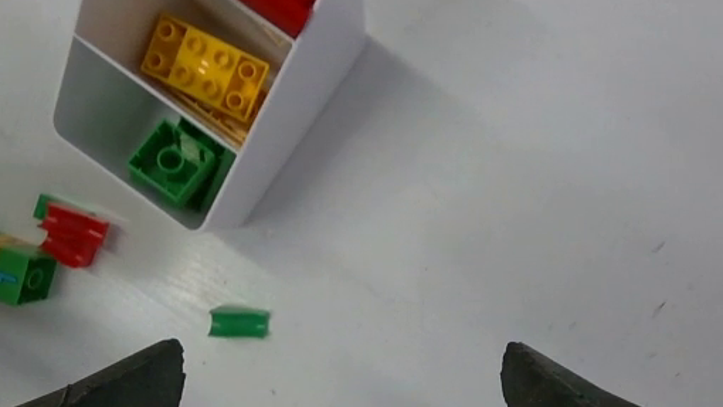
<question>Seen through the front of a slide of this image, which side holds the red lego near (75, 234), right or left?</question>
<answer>Left</answer>
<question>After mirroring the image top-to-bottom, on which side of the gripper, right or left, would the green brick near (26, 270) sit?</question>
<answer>Left</answer>
